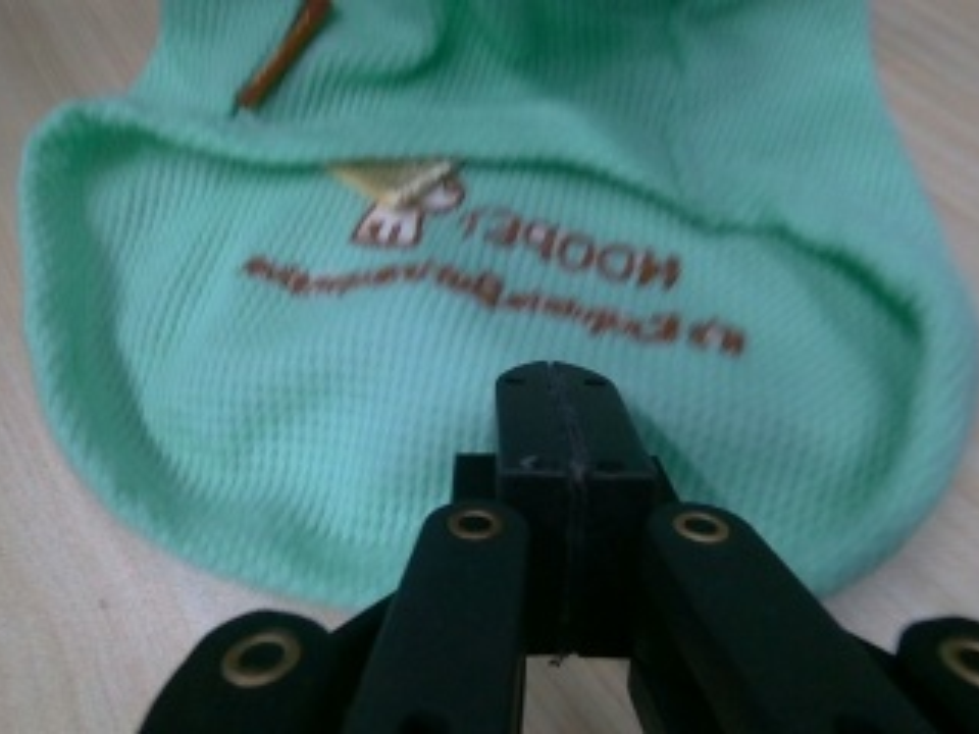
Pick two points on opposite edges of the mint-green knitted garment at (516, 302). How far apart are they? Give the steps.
True size ~ 18.0 cm
Endpoints: (29, 302), (965, 302)
Size in pixels = 965 - 29 = 936 px
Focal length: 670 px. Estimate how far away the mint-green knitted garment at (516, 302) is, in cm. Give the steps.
Depth = focal length * true size / size in pixels = 670 * 18.0 / 936 = 12.9 cm
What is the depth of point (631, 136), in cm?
14.2
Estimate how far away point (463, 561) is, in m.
0.063
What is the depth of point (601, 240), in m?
0.133
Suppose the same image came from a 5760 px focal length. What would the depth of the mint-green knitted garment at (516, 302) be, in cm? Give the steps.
Depth = focal length * true size / size in pixels = 5760 * 18.0 / 936 = 110.8 cm
